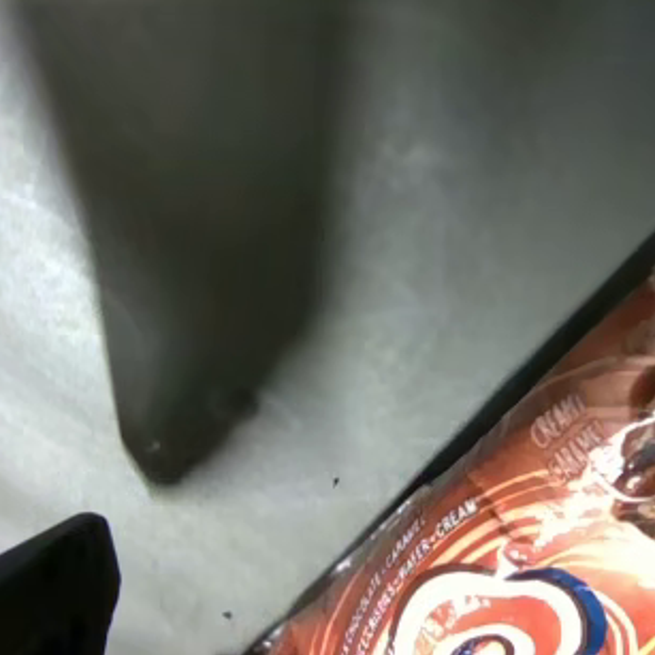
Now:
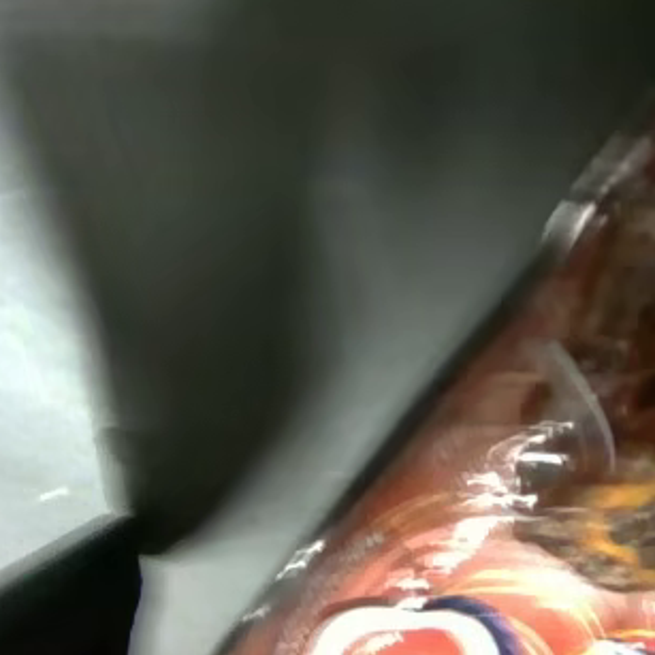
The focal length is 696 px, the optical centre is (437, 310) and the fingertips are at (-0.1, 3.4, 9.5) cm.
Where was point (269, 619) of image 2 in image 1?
[355, 575]
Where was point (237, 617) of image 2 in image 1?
[322, 570]
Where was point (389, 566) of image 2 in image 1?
[482, 535]
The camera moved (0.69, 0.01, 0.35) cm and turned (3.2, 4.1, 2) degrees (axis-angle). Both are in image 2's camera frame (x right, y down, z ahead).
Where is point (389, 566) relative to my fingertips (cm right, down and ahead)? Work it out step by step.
Match in image 1: (482, 535)
Lens distortion: small
With the camera's turn undone = (482, 535) rotated by (-3.2, -4.1, -2) degrees = (441, 577)
Parallax in x = 441 - 389 = 52 px
Pixels from centre = 441 - 437 = 4 px
Depth = (focal length · move right - pixels from centre · move ahead) / parallax = (696 · 0.69 - 4 · 0.35) / 52 = (480.24 - 1.4) / 52 = 478.84 / 52 = 9.2 cm
Right of the camera = (x - centre x) · depth / focal length = (389 - 437) · 9.2 / 696 = -0.6 cm
Down from the camera = (y - centre y) · depth / focal length = (566 - 310) · 9.2 / 696 = 3.4 cm
From the fingertips = (right, down, depth) - fingertips = (-0.6, 3.4, 9.2) - (-0.1, 3.4, 9.5) = (-0.5, 0.0, -0.3) cm
If I closed now, would that point be between the fingertips? yes
